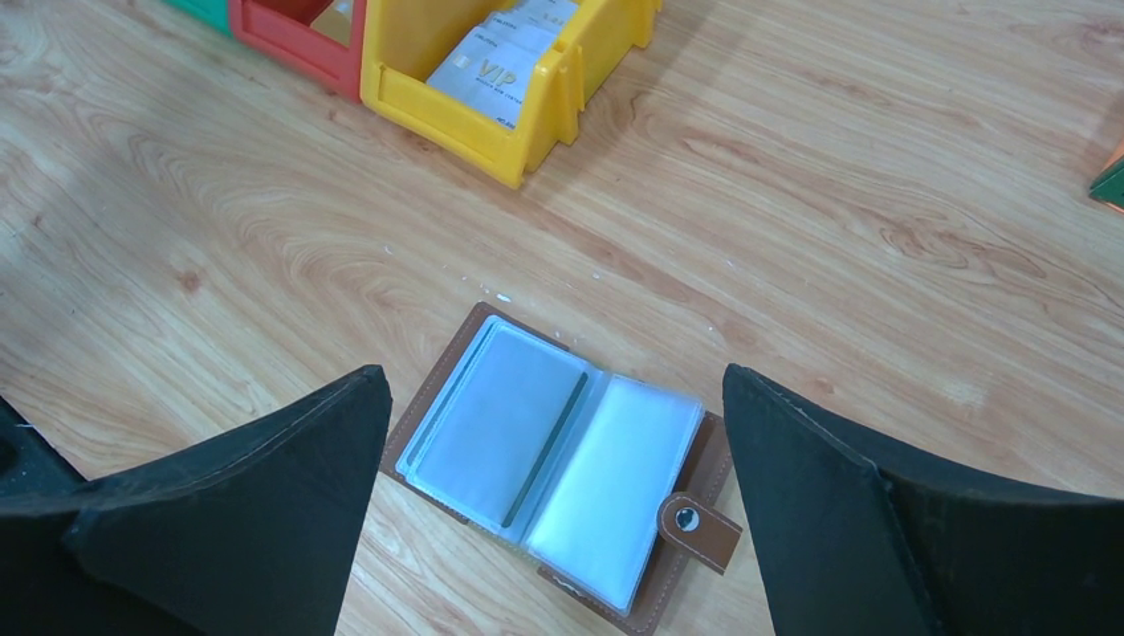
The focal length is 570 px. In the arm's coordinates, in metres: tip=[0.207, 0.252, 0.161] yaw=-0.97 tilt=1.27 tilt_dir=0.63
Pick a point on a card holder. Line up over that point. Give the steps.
Card holder: pixel (563, 465)
Where the gripper would land: (575, 460)
Error right in the picture ~ -0.006 m
Error up in the picture ~ -0.002 m
Picture right, in the arm's axes = (cos(yaw), sin(yaw)) = (cos(-0.97), sin(-0.97)) = (0.565, -0.825)
Picture up, in the arm's axes = (-sin(yaw), cos(yaw)) = (0.825, 0.565)
Move = error right * picture right + error up * picture up = -0.006 * (0.565, -0.825) + (-0.002) * (0.825, 0.565) = (-0.005, 0.004) m
Goal = tip + move = (0.207, 0.252) + (-0.005, 0.004) = (0.202, 0.256) m
Distance to move = sqrt((-0.005)**2 + 0.004**2) = 0.006 m
Already lined up (within 0.02 m)? 0.006 < 0.02, so yes
